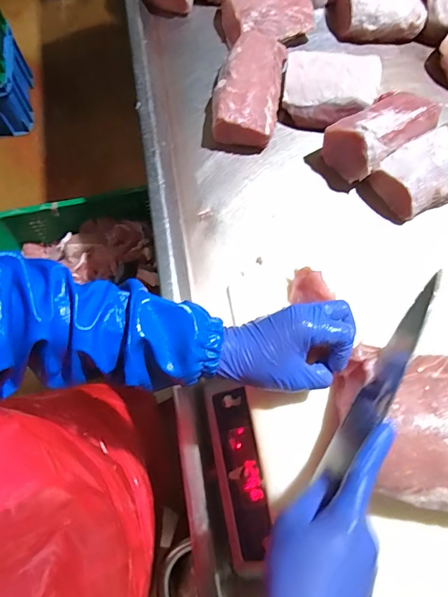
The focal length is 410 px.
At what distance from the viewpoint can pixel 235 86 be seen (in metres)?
0.641

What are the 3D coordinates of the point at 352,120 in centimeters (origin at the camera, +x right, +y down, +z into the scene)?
(19.5, -27.2, 61.3)

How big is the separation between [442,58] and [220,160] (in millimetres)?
436

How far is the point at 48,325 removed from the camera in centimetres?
33.9

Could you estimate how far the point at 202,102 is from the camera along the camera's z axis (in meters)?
0.709

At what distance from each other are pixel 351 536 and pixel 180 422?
0.311 m

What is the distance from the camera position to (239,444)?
1.619 feet

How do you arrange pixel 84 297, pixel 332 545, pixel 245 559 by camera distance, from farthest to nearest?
1. pixel 245 559
2. pixel 84 297
3. pixel 332 545

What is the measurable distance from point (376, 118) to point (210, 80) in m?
0.305

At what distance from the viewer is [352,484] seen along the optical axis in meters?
0.320

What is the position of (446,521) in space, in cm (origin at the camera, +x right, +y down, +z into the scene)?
(20.7, 20.7, 38.8)

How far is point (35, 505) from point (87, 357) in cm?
15.7

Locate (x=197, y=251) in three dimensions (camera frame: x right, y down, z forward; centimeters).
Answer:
(-4.1, -7.3, 62.2)

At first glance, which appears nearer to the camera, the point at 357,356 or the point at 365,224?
the point at 357,356

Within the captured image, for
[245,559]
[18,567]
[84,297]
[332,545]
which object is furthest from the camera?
[245,559]

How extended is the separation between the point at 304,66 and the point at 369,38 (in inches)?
7.68

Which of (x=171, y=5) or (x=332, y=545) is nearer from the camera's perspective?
(x=332, y=545)

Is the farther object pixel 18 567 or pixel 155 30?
pixel 155 30

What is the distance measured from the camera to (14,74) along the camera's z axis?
1.463 metres

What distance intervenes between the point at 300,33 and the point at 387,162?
0.313 metres

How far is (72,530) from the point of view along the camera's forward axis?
269 millimetres

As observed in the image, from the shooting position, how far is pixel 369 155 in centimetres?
59.3

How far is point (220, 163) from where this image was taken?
0.670m
